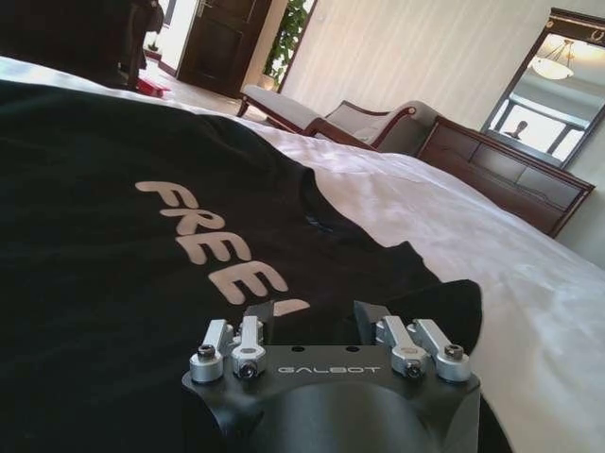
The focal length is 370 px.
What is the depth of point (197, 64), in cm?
449.1
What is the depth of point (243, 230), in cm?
32.2
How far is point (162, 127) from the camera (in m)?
0.363
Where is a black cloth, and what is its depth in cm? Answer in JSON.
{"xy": [120, 259], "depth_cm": 22.7}
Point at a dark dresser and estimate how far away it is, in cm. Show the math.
Location: (543, 193)
Edges: (428, 136), (574, 212)
Apparent span = √((574 − 428)² + (212 − 136)²) = 165 px
Physical span ≈ 111.3 cm
Depth = focal length × physical span / apparent span = 370 × 111.3 / 165 = 249.6 cm
